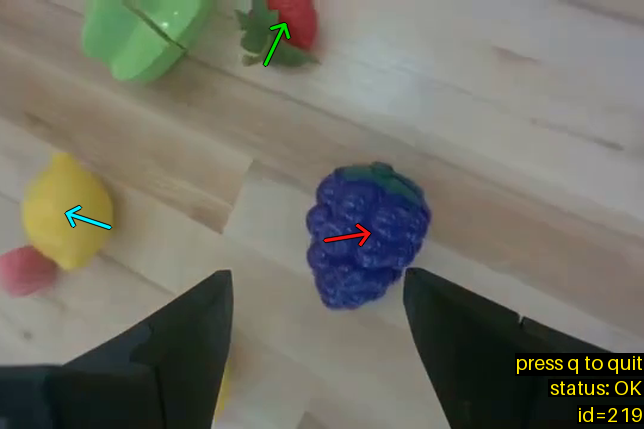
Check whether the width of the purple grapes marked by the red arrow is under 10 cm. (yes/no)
yes
